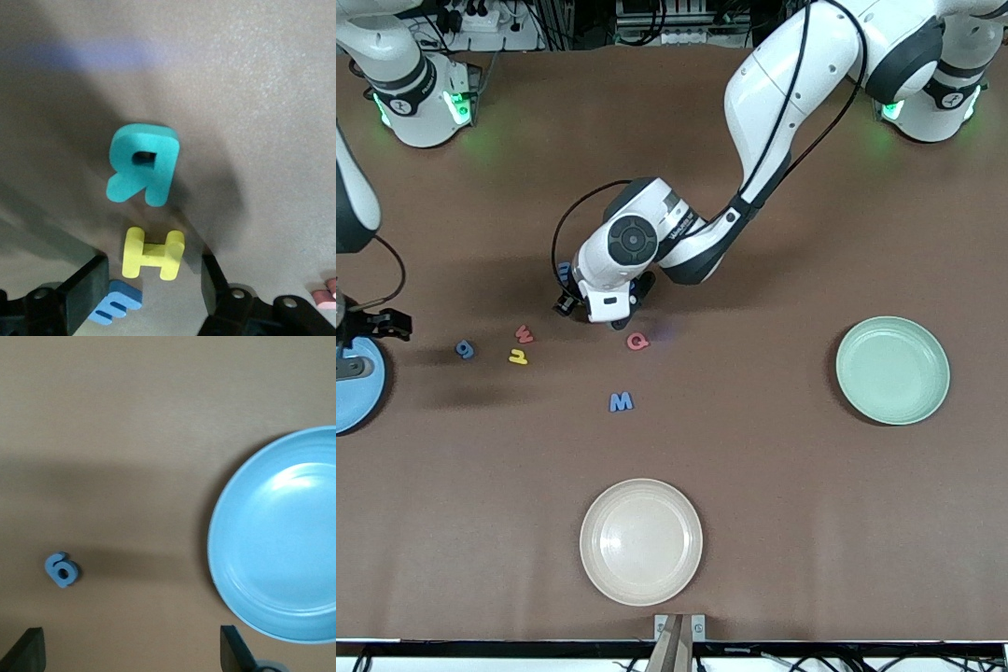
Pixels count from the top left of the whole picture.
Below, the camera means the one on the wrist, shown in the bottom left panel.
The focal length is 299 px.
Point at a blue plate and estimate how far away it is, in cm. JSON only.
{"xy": [305, 537], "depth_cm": 27.7}
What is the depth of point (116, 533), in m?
0.284
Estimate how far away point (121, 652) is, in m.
0.313
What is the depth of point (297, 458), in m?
0.259
